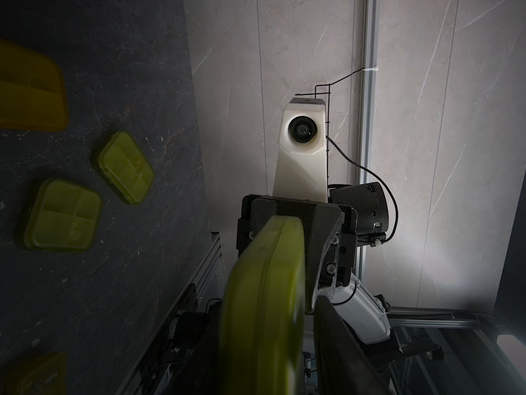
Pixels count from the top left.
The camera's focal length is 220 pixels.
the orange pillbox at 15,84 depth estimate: 7.8in
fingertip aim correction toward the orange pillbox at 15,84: 9.2in left and 2.9in up
